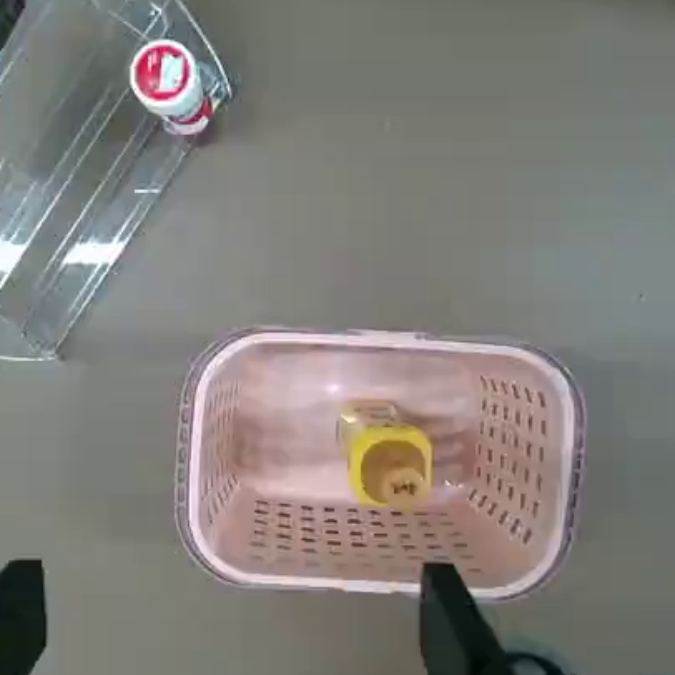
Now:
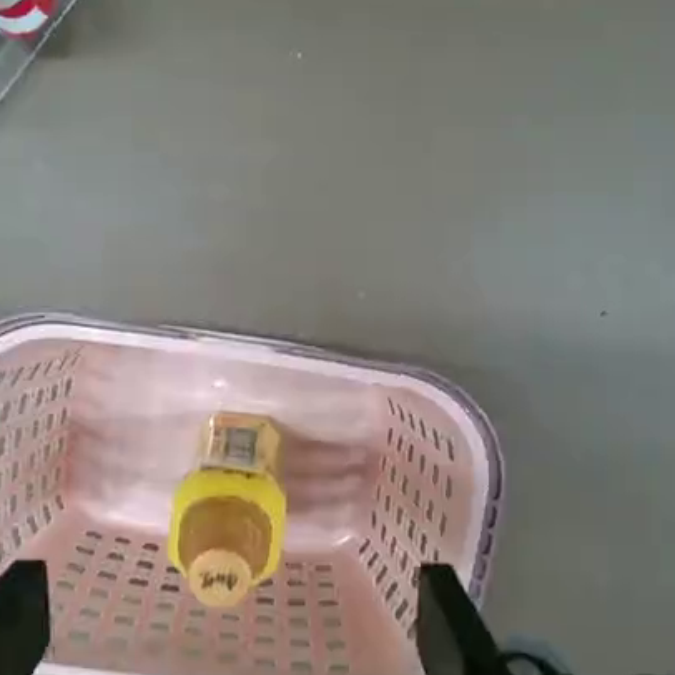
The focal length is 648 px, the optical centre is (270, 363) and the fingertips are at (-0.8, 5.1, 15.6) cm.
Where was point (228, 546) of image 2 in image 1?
[406, 466]
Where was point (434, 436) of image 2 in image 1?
[526, 393]
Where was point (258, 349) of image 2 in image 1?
[404, 337]
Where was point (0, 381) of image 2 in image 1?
[220, 378]
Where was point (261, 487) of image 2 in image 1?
[412, 434]
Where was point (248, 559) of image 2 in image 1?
[421, 474]
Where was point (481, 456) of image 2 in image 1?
[568, 398]
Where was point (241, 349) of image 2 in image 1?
[393, 339]
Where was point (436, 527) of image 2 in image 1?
[536, 460]
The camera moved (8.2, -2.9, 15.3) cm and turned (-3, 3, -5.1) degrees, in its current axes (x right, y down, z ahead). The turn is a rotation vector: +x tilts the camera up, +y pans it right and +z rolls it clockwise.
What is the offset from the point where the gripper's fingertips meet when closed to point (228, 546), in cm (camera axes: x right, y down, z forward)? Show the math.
Same point in image 1: (406, 466)
Lens distortion: small
Without the rotation = (406, 466) rotated by (3, -3, 5.1) degrees = (362, 441)
Shift in x = 362 - 228 = 134 px
Pixels from centre = 362 - 270 = 92 px
Depth = (focal length · move right - pixels from centre · move ahead) / shift = (648 · 8.2 - 92 · 15.3) / 134 = (5313.6 - 1407.6) / 134 = 3906 / 134 = 29.1 cm
Right of the camera = (x - centre x) · depth / focal length = (228 - 270) · 29.1 / 648 = -1.9 cm
Down from the camera = (y - centre y) · depth / focal length = (546 - 363) · 29.1 / 648 = 8.2 cm
Offset = (right, down, depth) - fingertips = (-1.9, 8.2, 29.1) - (-0.8, 5.1, 15.6) = (-1.1, 3.1, 13.5) cm
Between the fingers? no
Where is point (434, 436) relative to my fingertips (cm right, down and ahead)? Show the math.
Same point in image 1: (526, 393)
Lens distortion: small
Without the rotation = (526, 393) rotated by (3, -3, 5.1) degrees = (485, 380)
Shift in y = 380 - 436 = -56 px
Pixels from centre = 380 - 363 = 17 px
Depth = (focal length · move down - pixels from centre · move ahead) / shift = (648 · (-2.9) - 17 · 15.3) / (-56) = (-1879.2 - 260.1) / (-56) = -2139.3 / (-56) = 38.2 cm
Right of the camera = (x - centre x) · depth / focal length = (434 - 270) · 38.2 / 648 = 9.7 cm
Down from the camera = (y - centre y) · depth / focal length = (436 - 363) · 38.2 / 648 = 4.3 cm
Offset = (right, down, depth) - fingertips = (9.7, 4.3, 38.2) - (-0.8, 5.1, 15.6) = (10.5, -0.8, 22.6) cm
Between the fingers? no
